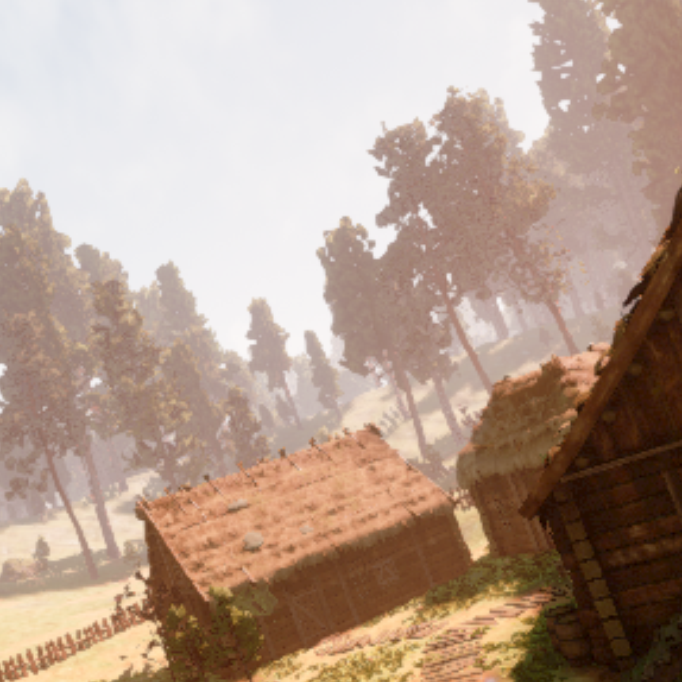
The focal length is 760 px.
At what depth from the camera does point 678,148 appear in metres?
86.3

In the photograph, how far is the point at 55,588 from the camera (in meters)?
72.2

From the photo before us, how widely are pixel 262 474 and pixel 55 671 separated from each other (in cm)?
1543

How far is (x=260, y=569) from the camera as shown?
29424mm

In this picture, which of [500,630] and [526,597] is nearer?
[500,630]

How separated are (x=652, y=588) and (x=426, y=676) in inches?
233

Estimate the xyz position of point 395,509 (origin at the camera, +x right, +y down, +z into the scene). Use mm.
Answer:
(2298, 7566, 33367)

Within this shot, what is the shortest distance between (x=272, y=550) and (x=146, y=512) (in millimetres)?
5986

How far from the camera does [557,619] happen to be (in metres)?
15.5

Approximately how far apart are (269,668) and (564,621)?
1525 cm

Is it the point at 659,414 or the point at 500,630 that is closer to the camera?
the point at 659,414

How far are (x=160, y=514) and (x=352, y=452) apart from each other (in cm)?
993

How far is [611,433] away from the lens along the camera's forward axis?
14.7m

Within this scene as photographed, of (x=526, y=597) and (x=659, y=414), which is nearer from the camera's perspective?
(x=659, y=414)

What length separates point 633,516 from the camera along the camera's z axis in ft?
46.7

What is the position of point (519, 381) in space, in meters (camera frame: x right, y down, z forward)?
(6.55, 1.81, 30.39)

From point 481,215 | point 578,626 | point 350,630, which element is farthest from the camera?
point 481,215

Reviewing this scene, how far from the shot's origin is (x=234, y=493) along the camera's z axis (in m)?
33.4

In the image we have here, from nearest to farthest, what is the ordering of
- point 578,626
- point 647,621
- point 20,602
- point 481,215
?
point 647,621
point 578,626
point 20,602
point 481,215

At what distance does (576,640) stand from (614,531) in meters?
2.49

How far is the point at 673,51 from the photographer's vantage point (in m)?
83.3

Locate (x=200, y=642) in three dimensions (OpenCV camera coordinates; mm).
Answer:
(-4667, 10139, 23814)

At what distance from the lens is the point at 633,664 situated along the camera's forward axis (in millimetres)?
13730
